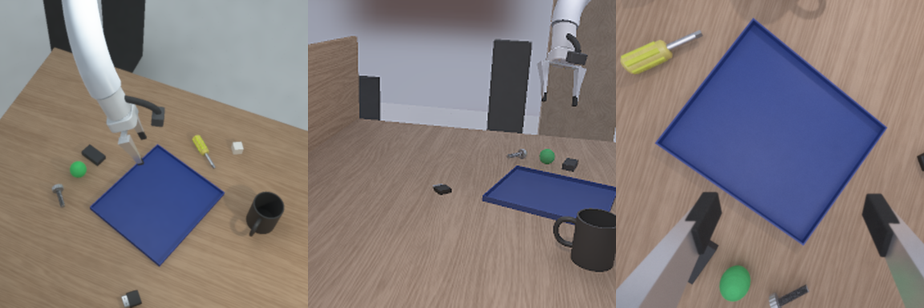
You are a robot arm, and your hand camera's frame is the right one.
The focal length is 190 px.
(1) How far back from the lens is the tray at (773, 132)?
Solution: 29.7 centimeters
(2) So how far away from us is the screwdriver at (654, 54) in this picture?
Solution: 27.2 centimeters
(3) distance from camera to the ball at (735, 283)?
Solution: 26.4 centimeters
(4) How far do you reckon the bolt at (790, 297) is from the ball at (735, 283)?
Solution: 9.0 centimeters
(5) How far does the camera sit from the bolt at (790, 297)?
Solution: 28.7 centimeters
